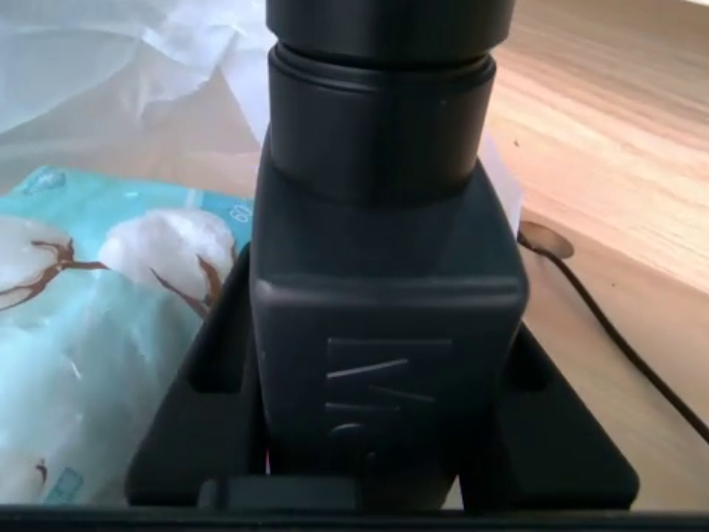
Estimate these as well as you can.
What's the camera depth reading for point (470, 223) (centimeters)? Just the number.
7.0
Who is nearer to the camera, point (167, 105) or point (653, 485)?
point (167, 105)
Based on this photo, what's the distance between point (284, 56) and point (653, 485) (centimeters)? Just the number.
26.1
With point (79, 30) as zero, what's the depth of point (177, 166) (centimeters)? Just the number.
5.5
